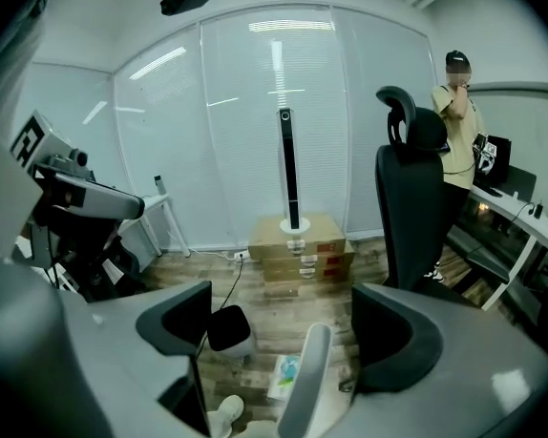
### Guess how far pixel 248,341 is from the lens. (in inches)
About 22.3 in.

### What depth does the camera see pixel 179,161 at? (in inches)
About 45.4 in.

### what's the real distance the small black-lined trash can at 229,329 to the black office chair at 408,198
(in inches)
About 36.6 in.

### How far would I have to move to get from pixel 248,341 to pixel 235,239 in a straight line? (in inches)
About 42.4 in.

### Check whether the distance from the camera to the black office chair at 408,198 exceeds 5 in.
Yes.

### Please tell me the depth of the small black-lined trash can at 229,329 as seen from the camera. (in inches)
About 25.8 in.

